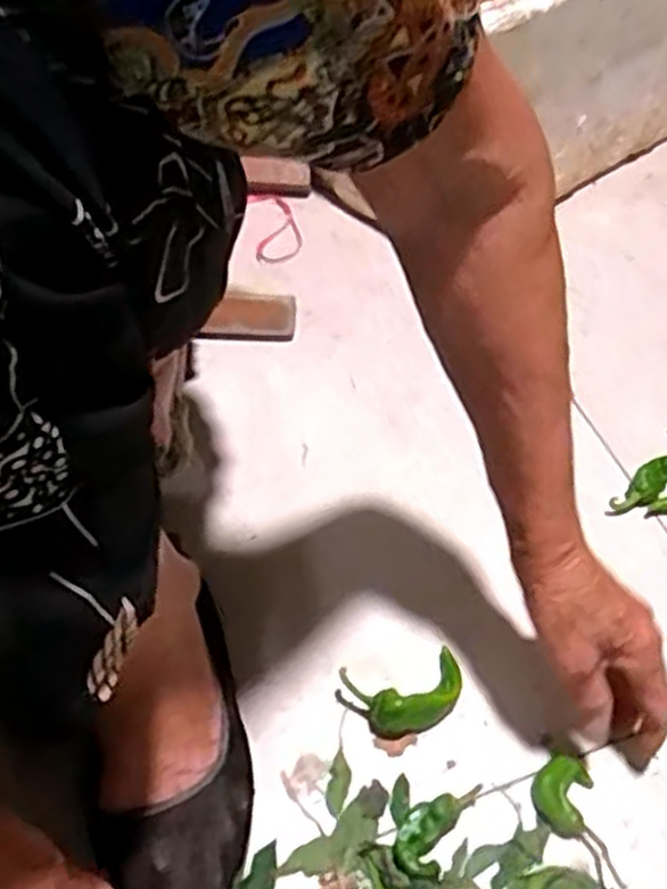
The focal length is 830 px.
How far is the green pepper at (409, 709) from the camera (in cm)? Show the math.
Endpoints: (338, 700), (461, 675)
Actual size ≈ 8.2 cm
Size in pixels = √((461 − 338)² + (700 − 675)²) = 126 px
Depth = focal length × actual size / size in pixels = 830 × 8.2 / 126 = 54.0 cm
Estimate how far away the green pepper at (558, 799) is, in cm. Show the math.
Endpoints: (562, 753), (562, 838)
Actual size ≈ 5.2 cm
Size in pixels = 838 − 753 = 85 px
Depth = focal length × actual size / size in pixels = 830 × 5.2 / 85 = 50.8 cm
